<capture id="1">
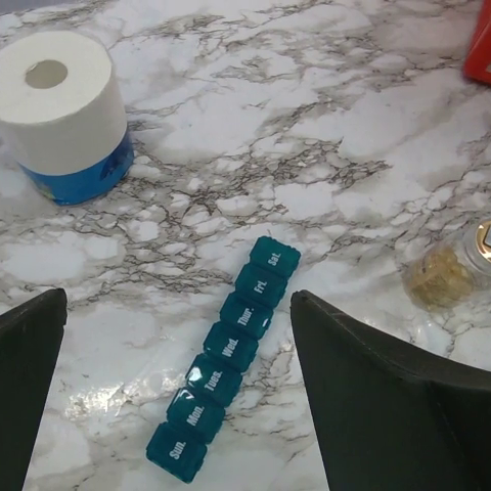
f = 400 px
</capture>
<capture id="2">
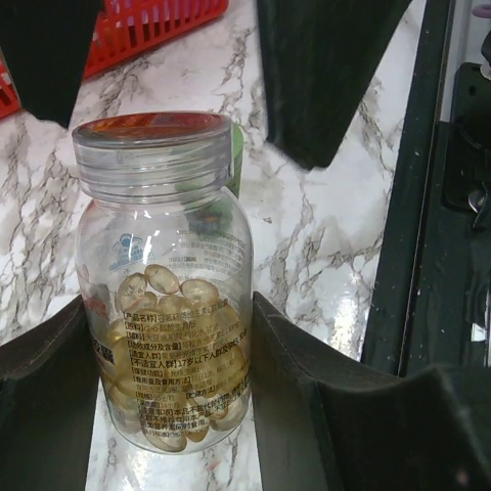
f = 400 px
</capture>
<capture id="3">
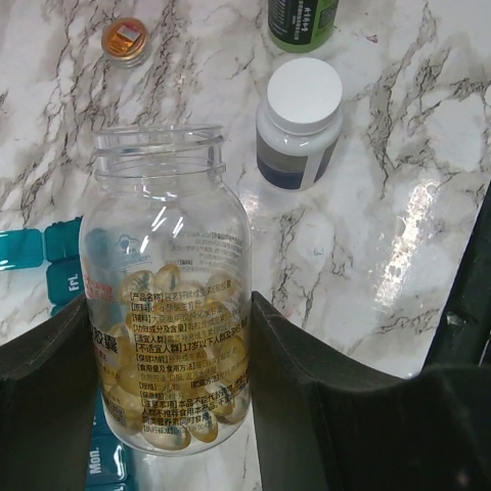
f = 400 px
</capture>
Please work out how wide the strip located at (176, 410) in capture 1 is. 36 mm.
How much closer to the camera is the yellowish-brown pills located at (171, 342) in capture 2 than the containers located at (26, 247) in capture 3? 178 mm.
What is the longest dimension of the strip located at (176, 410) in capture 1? 200 mm.
